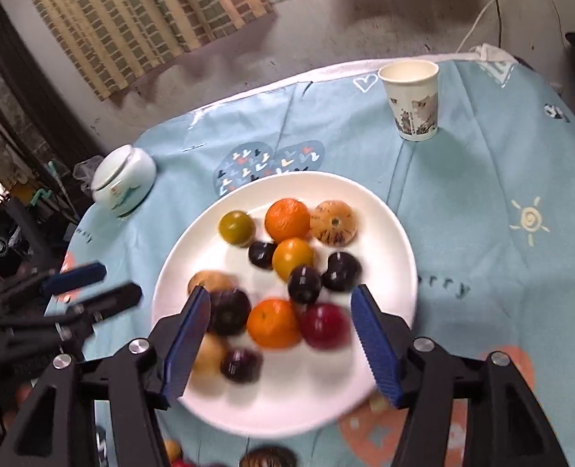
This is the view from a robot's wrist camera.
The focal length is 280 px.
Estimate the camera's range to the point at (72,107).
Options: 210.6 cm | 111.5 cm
111.5 cm
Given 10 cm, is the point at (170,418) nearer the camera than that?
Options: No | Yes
No
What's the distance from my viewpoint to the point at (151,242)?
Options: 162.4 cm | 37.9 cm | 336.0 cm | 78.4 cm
37.9 cm
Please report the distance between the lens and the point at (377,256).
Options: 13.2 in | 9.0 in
9.0 in
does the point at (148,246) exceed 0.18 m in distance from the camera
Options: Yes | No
Yes
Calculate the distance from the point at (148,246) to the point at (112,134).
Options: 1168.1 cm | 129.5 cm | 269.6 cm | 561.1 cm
129.5 cm
